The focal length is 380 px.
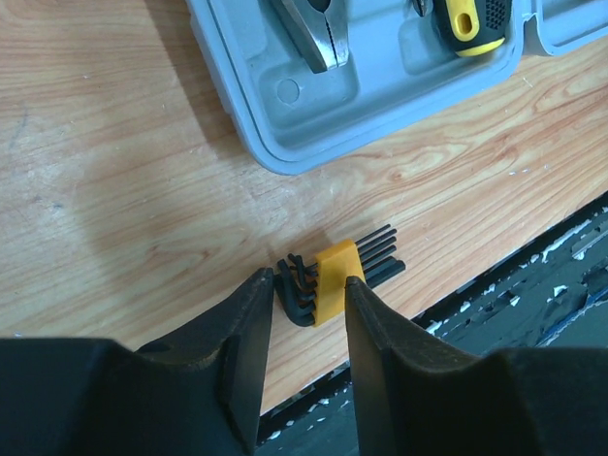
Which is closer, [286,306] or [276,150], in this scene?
[276,150]

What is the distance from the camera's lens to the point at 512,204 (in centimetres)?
20.3

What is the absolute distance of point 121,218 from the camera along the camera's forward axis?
0.406 ft

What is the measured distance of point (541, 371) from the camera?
1.27 inches

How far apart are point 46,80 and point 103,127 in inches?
0.72

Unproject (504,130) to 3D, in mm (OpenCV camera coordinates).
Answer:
(101, -49, 187)

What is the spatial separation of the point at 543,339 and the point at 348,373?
0.147 meters

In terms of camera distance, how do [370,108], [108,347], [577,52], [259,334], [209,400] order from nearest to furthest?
[108,347] < [209,400] < [259,334] < [370,108] < [577,52]

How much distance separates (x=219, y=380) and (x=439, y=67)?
0.459ft

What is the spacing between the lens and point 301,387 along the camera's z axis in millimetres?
172

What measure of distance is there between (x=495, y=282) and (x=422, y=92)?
0.430ft

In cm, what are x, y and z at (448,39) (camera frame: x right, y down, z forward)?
(5.5, -7.2, 14.4)

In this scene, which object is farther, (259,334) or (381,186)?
(381,186)

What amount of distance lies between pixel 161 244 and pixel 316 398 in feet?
0.344

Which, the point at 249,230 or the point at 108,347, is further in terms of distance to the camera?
the point at 249,230

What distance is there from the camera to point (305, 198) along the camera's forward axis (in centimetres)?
15.0

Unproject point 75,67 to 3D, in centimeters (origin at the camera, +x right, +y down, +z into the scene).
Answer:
(-6.6, -4.6, 10.9)

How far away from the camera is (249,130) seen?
0.111m

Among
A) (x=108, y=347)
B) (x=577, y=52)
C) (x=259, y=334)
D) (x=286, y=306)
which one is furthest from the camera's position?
(x=577, y=52)

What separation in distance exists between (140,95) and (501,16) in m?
0.127

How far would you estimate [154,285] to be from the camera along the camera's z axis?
5.25 inches

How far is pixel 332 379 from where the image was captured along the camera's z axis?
7.11 inches

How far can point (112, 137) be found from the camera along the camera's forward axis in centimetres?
11.7
